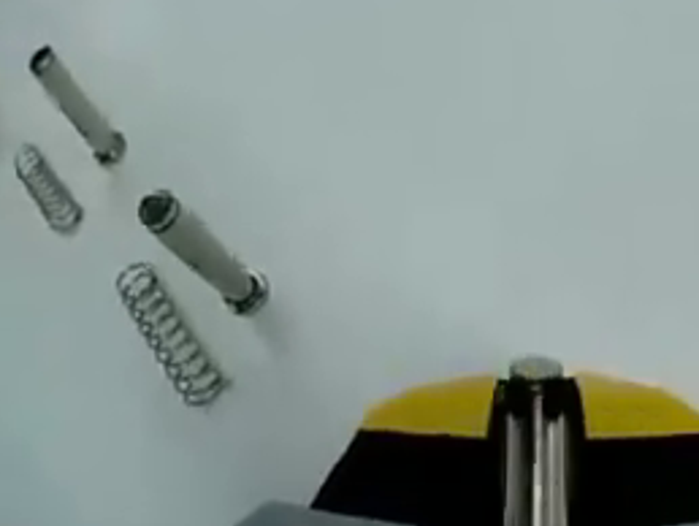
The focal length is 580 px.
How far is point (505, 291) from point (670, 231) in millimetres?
59

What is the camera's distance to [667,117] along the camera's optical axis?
185 mm

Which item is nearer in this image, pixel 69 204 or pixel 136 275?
pixel 136 275

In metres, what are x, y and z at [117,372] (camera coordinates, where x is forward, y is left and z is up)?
(0.198, 0.086, -0.043)

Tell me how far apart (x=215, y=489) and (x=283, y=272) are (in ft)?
0.255

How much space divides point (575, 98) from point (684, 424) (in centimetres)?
15.0

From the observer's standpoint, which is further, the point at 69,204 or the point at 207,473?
the point at 69,204

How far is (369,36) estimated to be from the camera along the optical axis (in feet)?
0.775

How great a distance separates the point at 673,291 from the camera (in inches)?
6.29

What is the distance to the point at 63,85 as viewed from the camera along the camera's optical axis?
199 mm

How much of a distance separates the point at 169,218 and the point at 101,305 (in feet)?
0.291

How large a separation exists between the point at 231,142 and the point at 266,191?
0.101 ft

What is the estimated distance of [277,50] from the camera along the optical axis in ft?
0.807

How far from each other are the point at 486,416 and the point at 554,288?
0.084 meters

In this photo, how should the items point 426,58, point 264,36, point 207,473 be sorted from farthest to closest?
point 264,36 → point 426,58 → point 207,473

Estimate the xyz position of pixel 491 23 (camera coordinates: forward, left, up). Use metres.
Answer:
(0.224, -0.059, 0.102)

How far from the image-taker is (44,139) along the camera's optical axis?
26.1cm

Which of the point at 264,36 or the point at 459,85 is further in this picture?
the point at 264,36

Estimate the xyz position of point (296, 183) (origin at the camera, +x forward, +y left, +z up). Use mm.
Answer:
(212, 20, 29)

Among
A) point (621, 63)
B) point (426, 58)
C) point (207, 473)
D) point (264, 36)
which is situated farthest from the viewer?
point (264, 36)

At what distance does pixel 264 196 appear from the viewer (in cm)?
21.3

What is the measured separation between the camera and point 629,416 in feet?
0.298

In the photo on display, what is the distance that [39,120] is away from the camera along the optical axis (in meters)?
0.269
